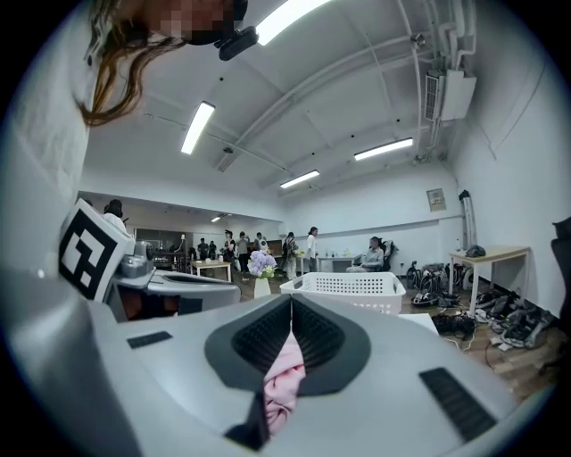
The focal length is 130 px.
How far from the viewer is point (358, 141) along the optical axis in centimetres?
270.1

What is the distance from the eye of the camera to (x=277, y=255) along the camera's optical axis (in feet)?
18.130

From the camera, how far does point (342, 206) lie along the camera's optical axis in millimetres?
4135

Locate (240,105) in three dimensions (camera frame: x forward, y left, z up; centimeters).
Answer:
(186.8, 90.8, 221.8)

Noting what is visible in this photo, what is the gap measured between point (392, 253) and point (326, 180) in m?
2.886

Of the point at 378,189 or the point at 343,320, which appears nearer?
the point at 343,320

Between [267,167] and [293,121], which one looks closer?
[293,121]

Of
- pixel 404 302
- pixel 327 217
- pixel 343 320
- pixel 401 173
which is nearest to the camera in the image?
pixel 343 320

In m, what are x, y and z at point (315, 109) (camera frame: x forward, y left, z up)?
(2.007, -0.469, 2.201)

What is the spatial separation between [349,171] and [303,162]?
1.384m

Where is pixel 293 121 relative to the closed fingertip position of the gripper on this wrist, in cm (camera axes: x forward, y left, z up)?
(219.9, -6.5, 218.5)

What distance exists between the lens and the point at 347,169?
366.0 cm

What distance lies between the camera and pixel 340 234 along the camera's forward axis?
4172 mm

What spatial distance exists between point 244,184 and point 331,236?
3.380 meters

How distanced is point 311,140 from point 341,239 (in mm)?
3000

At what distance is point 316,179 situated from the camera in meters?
4.320

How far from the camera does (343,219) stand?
4.083m

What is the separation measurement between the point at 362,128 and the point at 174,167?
4.574 m

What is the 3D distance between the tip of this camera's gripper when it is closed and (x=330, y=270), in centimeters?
466.0

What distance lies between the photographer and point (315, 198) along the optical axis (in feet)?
15.674

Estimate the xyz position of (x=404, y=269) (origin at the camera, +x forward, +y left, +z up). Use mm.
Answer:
(2866, -3063, -1125)

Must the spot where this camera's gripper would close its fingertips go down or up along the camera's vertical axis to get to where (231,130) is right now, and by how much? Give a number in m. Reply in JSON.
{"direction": "up", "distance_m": 2.153}

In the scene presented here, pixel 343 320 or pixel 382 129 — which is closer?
pixel 343 320

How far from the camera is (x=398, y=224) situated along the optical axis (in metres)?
3.059

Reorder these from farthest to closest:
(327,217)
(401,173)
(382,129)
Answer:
(327,217), (401,173), (382,129)

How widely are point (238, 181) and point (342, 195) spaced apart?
3389 mm

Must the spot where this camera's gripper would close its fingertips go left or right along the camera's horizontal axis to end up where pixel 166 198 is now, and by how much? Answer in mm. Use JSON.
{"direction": "left", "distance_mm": 2891}
